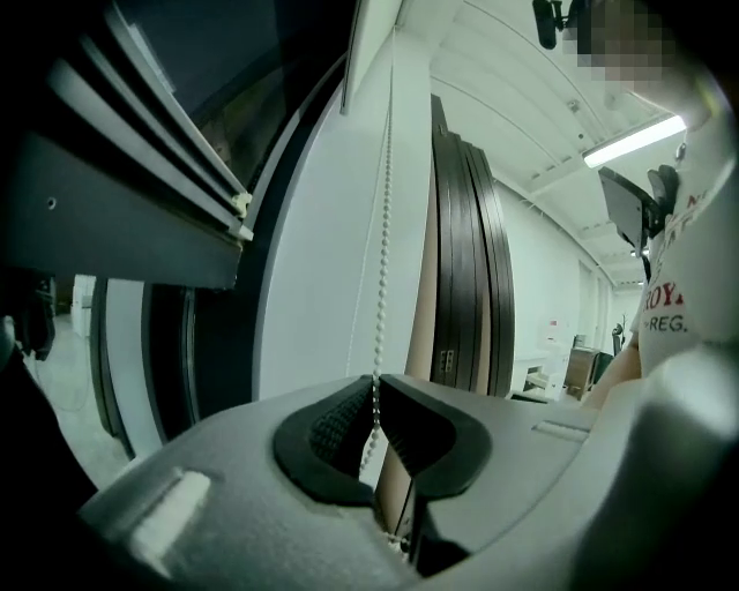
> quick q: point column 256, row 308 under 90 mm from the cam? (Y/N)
N.
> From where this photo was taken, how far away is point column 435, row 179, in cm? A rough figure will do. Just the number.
38
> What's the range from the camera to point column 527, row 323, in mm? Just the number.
1608
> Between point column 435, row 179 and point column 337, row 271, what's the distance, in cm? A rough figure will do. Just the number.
35
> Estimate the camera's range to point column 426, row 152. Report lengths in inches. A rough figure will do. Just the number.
12
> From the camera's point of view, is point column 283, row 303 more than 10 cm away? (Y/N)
Y.
